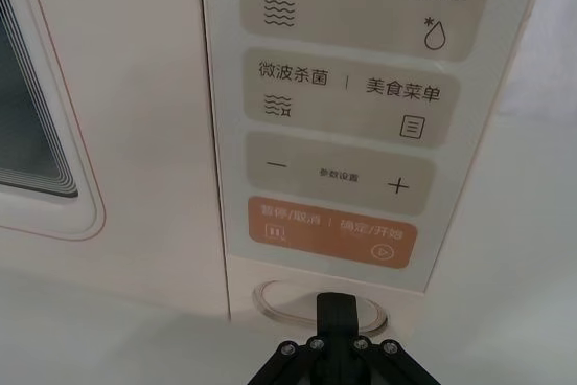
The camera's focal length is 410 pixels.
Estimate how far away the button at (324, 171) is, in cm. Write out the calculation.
Real size ≈ 5.8 cm
Endpoints: (246, 158), (429, 189)
Size in pixels = √((429 − 246)² + (189 − 158)²) = 186 px
Depth = focal length × real size ÷ size in pixels = 410 × 5.8 ÷ 186 = 12.8 cm
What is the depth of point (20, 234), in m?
0.186
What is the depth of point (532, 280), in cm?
24.9
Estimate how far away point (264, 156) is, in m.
0.131
